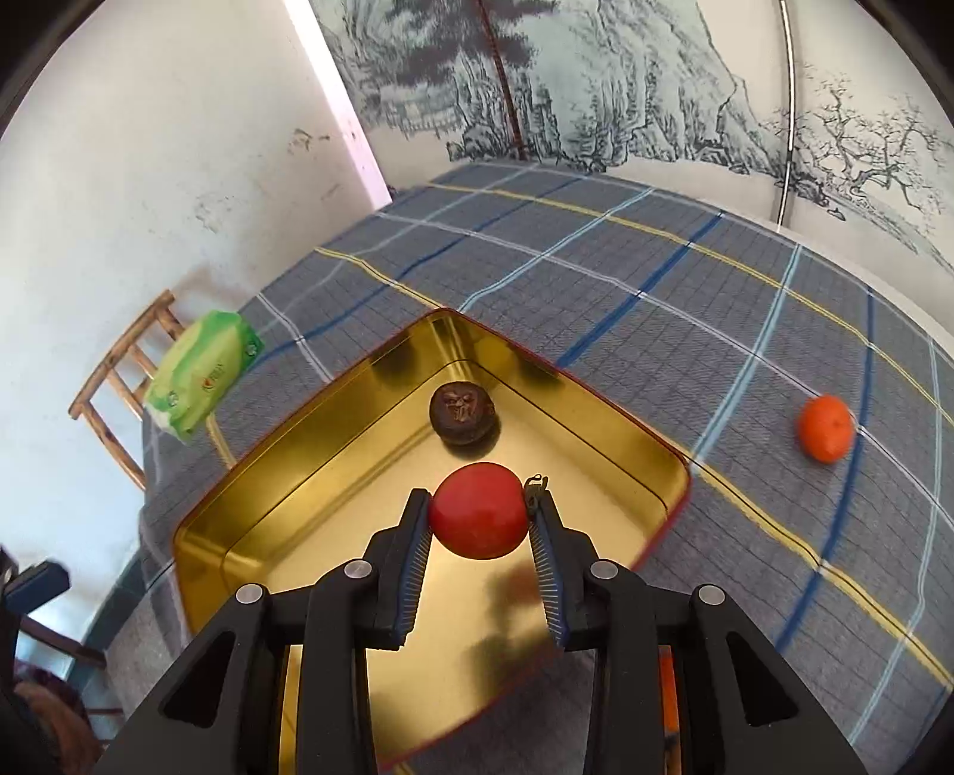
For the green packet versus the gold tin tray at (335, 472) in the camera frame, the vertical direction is up.
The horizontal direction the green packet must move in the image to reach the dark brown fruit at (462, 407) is right.
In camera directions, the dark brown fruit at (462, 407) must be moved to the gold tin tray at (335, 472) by 0.084 m left, 0.043 m down and 0.022 m forward.
